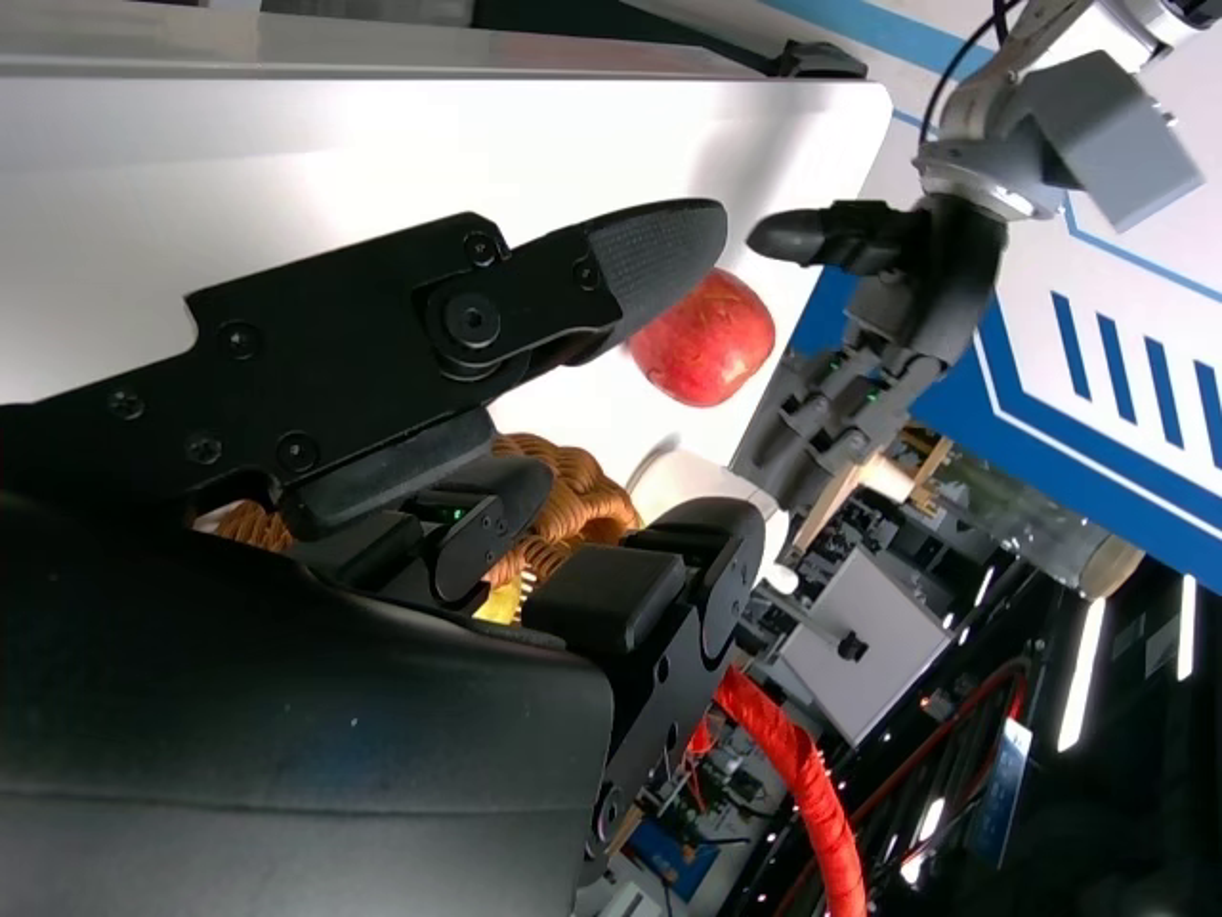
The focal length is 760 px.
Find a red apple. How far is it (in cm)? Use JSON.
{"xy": [707, 344], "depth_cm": 39.7}
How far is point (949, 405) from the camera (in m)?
1.254
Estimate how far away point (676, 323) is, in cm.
39.8
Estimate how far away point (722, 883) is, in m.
5.214
